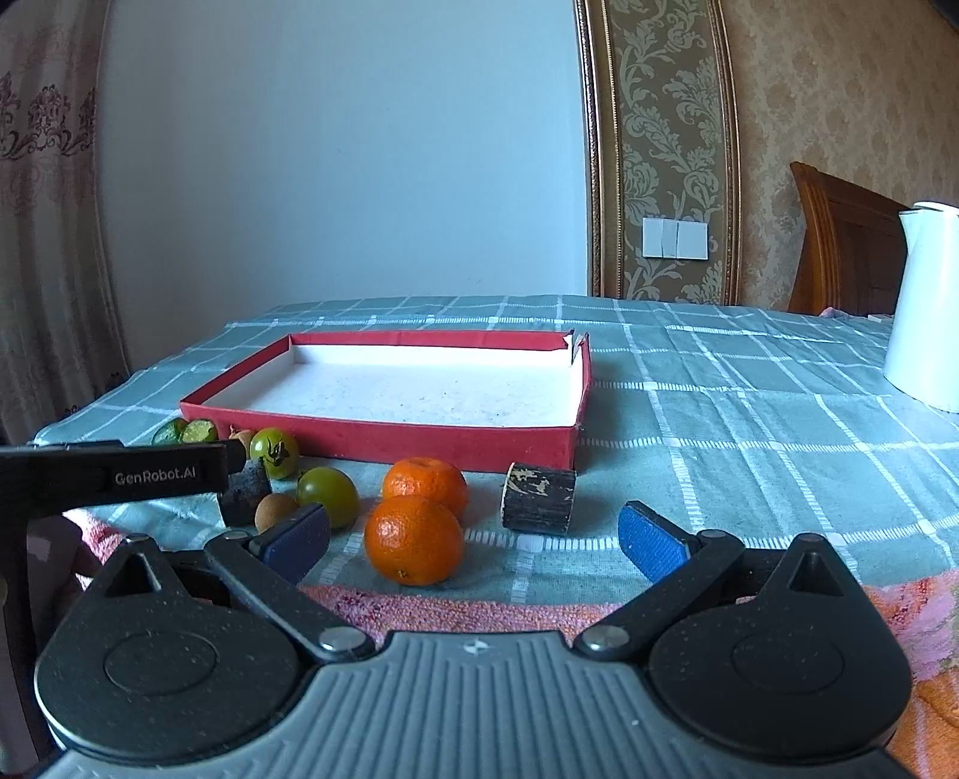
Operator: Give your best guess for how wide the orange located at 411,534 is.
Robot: 4.3 centimetres.
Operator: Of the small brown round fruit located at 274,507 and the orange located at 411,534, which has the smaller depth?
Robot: The orange.
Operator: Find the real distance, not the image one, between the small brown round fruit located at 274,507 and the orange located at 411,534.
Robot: 8.8 centimetres.
